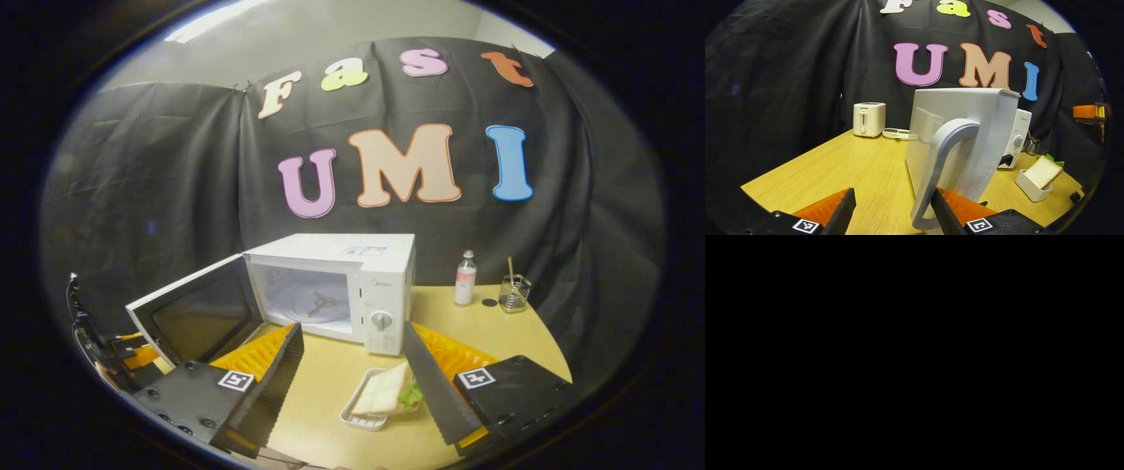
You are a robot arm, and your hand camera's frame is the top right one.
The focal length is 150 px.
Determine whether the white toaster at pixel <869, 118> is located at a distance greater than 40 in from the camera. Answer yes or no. No
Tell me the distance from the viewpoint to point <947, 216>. Around 84 mm
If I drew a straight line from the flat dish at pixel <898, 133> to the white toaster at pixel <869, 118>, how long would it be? Around 183 mm
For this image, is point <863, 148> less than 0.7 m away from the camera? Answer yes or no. Yes
